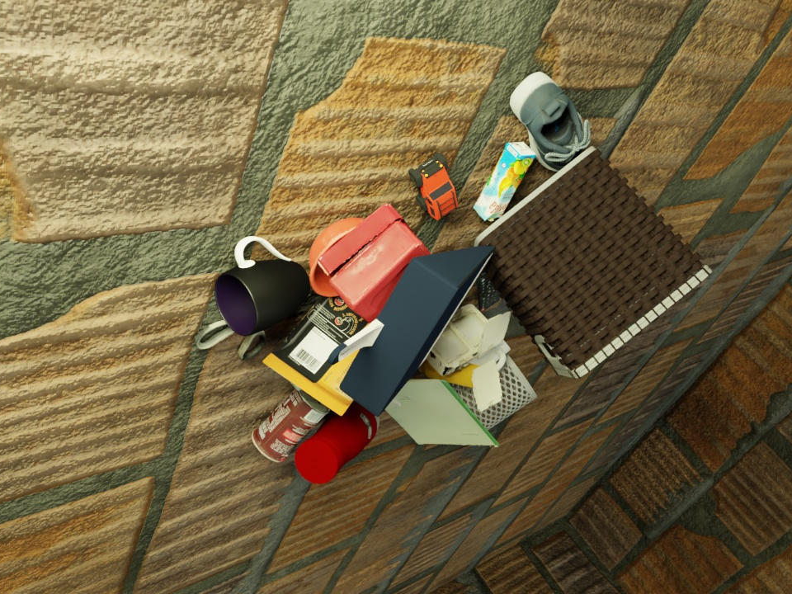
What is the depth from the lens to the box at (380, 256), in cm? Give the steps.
Edges: (337, 295), (410, 228)
Physical size parallel to the image plane: about 13.0 cm
Apparent size = sqrt((410 - 337)^2 + (295 - 228)^2) = 99 px
Focal length: about 760 px
Distance from the camera = focal length * physical size / apparent size = 760 * 13.0 / 99 = 99.8 cm
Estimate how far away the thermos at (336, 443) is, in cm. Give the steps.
Edges: (301, 476), (369, 411)
Physical size parallel to the image plane: about 16.4 cm
Apparent size = sqrt((369 - 301)^2 + (476 - 411)^2) = 94 px
Distance from the camera = focal length * physical size / apparent size = 760 * 16.4 / 94 = 132.6 cm
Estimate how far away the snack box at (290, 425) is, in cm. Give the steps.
Edges: (261, 454), (315, 399)
Physical size parallel to the image plane: about 12.7 cm
Apparent size = sqrt((315 - 261)^2 + (454 - 399)^2) = 77 px
Distance from the camera = focal length * physical size / apparent size = 760 * 12.7 / 77 = 125.4 cm
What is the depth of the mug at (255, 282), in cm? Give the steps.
Edges: (288, 258), (235, 333)
Physical size parallel to the image plane: about 11.5 cm
Apparent size = sqrt((288 - 235)^2 + (333 - 258)^2) = 92 px
Distance from the camera = focal length * physical size / apparent size = 760 * 11.5 / 92 = 95.0 cm
